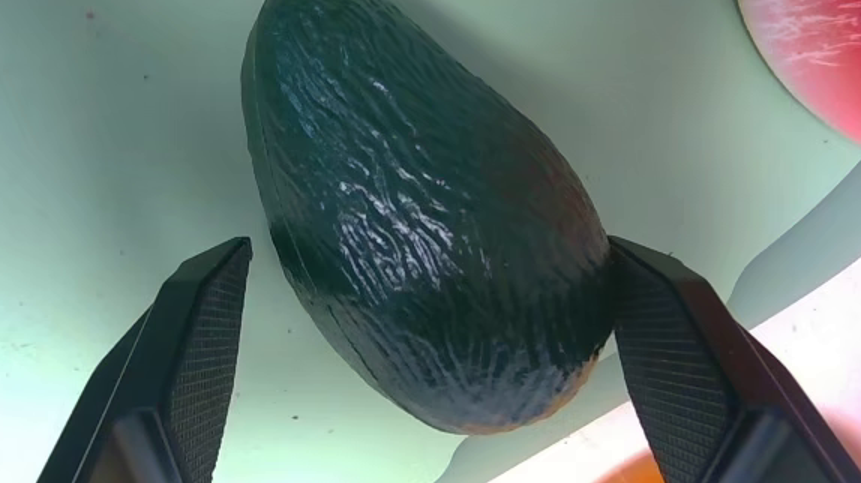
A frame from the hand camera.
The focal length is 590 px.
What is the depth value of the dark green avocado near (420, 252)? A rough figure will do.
Around 10 centimetres
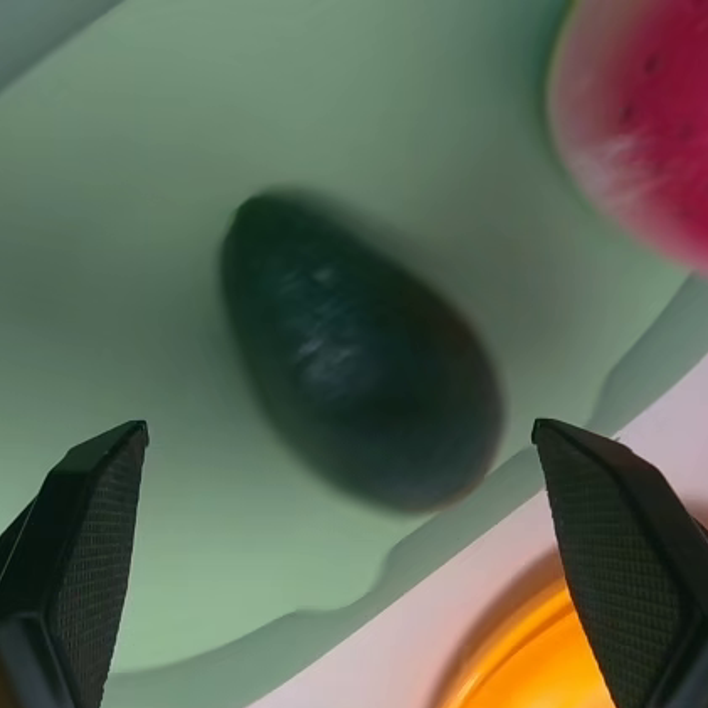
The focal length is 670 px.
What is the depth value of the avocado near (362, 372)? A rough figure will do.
Around 17 centimetres
